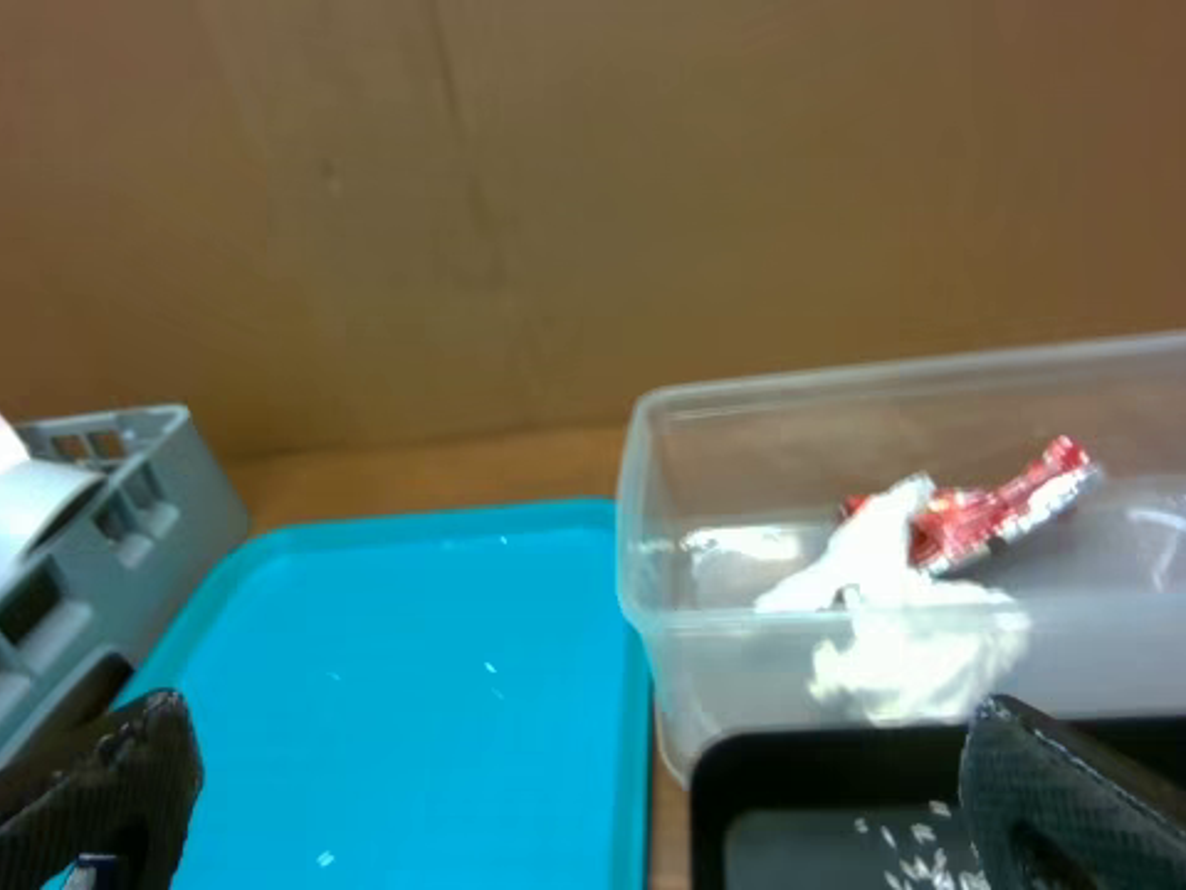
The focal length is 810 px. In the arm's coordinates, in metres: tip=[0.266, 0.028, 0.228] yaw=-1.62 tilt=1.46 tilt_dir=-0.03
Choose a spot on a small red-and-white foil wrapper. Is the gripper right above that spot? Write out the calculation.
Small red-and-white foil wrapper: pixel (969, 520)
Where the gripper would land: below the picture
Offset right in the picture ≈ 0.173 m
Offset up in the picture ≈ 0.283 m
Picture right, in the arm's axes = (cos(yaw), sin(yaw)) = (cos(-1.62), sin(-1.62)) = (-0.049, -0.999)
Picture up, in the arm's axes = (-sin(yaw), cos(yaw)) = (0.999, -0.049)
Move = offset right × picture right + offset up × picture up = 0.173 × (-0.049, -0.999) + 0.283 × (0.999, -0.049) = (0.274, -0.187) m
Goal = tip + move = (0.266, 0.028) + (0.274, -0.187) = (0.540, -0.159) m
Length of the move = √(0.274² + (-0.187)²) = 0.332 m
Lined up (within 0.02 m)? 0.332 ≥ 0.02, so no
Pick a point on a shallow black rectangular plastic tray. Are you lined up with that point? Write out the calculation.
Shallow black rectangular plastic tray: pixel (806, 794)
Where the gripper would land: below the picture
Offset right in the picture ≈ 0.055 m
Offset up in the picture ≈ 0.149 m
Picture right, in the arm's axes = (cos(yaw), sin(yaw)) = (cos(-1.62), sin(-1.62)) = (-0.049, -0.999)
Picture up, in the arm's axes = (-sin(yaw), cos(yaw)) = (0.999, -0.049)
Move = offset right × picture right + offset up × picture up = 0.055 × (-0.049, -0.999) + 0.149 × (0.999, -0.049) = (0.146, -0.062) m
Goal = tip + move = (0.266, 0.028) + (0.146, -0.062) = (0.412, -0.034) m
Length of the move = √(0.146² + (-0.062)²) = 0.159 m
Lined up (within 0.02 m)? 0.159 ≥ 0.02, so no
